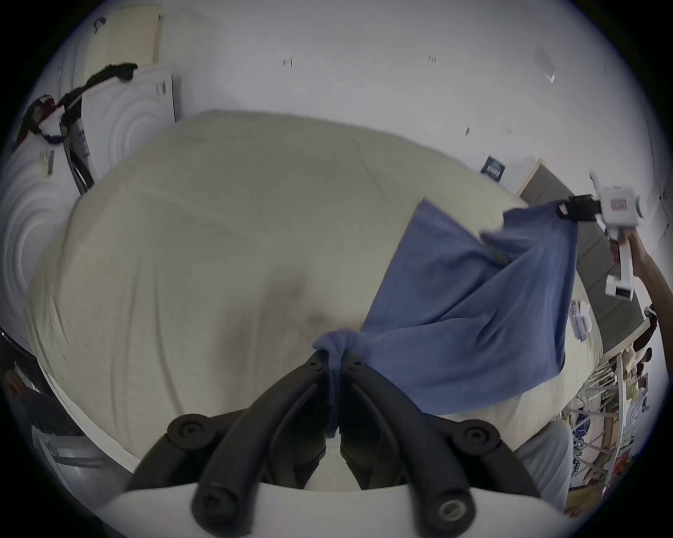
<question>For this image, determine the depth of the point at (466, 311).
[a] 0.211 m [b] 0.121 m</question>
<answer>a</answer>
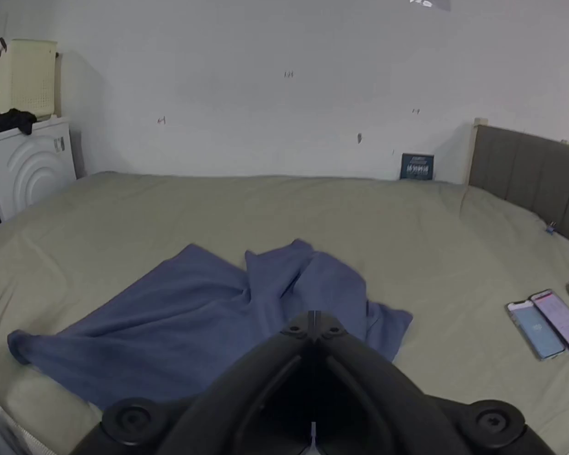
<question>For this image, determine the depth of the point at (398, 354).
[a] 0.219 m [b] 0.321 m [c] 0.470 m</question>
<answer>b</answer>
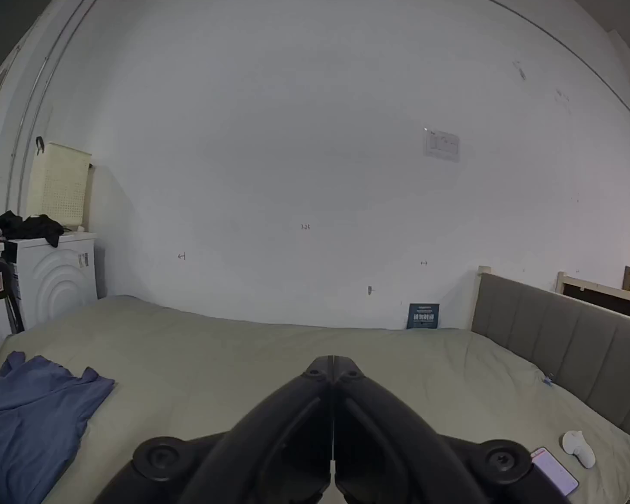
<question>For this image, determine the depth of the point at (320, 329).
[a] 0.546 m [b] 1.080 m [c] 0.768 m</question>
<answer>b</answer>
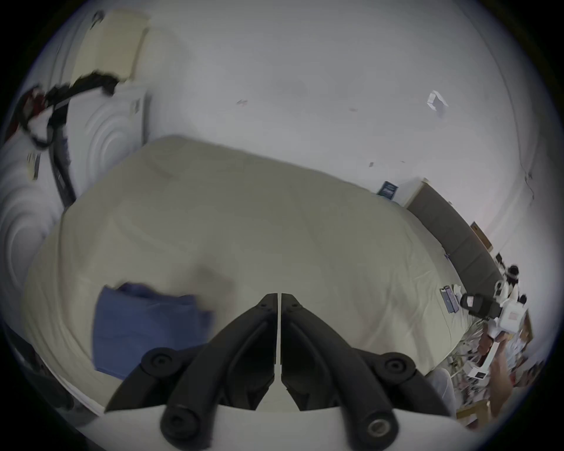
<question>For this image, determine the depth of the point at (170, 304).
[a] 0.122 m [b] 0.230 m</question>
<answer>b</answer>
